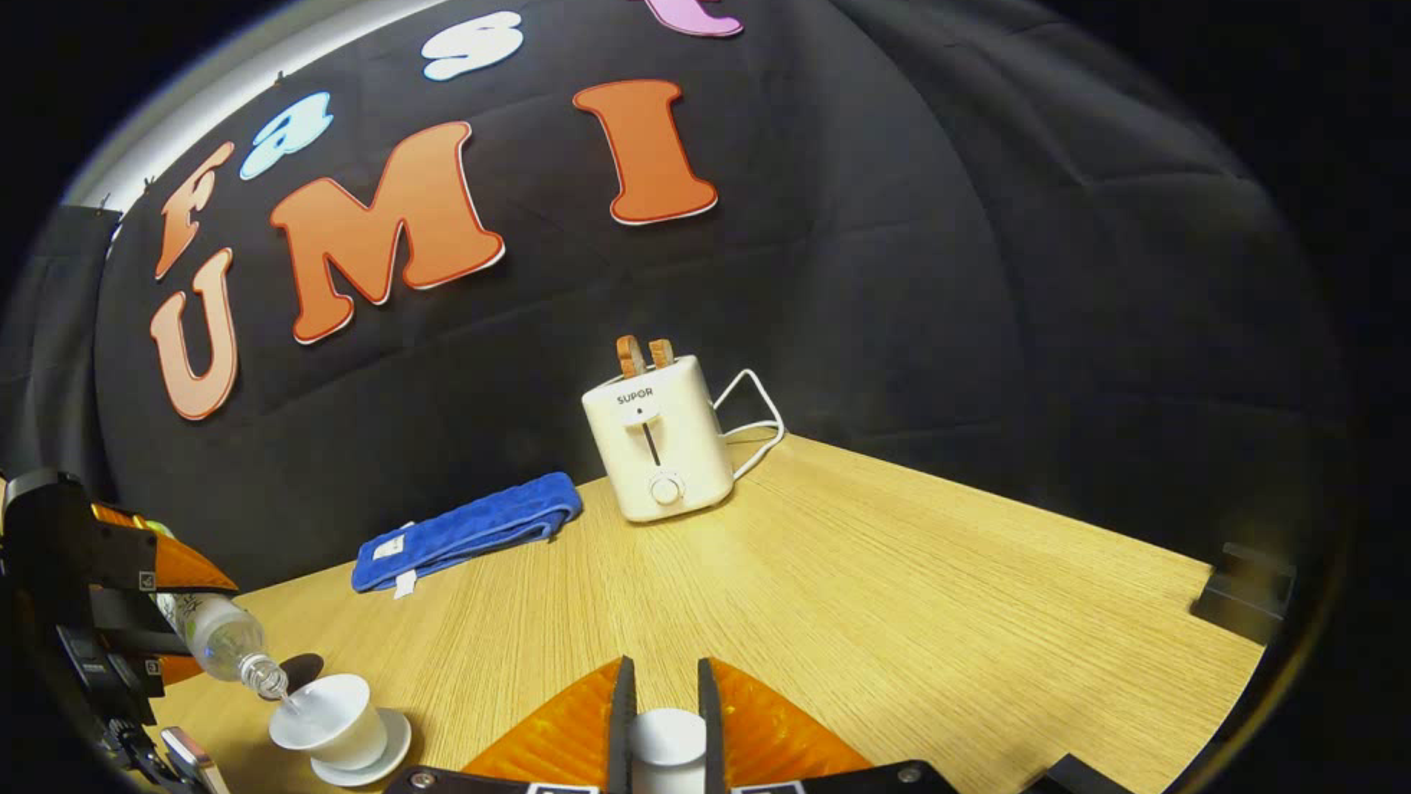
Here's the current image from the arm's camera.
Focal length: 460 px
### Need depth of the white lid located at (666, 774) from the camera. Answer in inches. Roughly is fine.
About 3 in.

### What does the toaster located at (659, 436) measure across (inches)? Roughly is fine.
Something like 5 in.

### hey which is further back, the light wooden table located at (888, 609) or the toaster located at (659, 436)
Farther: the toaster

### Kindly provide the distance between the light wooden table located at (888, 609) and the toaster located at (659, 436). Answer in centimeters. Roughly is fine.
~28 cm

